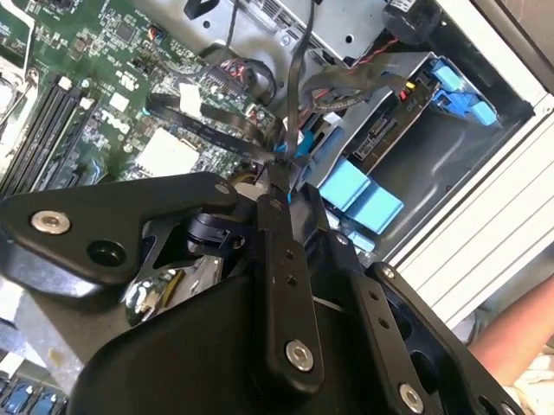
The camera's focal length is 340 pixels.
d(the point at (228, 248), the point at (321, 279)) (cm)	3.1
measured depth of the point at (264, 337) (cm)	6.6
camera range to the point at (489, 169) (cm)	19.8
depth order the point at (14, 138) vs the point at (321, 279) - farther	point at (14, 138)
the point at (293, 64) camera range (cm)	22.7
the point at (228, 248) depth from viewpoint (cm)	10.9
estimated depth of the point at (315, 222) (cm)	12.8
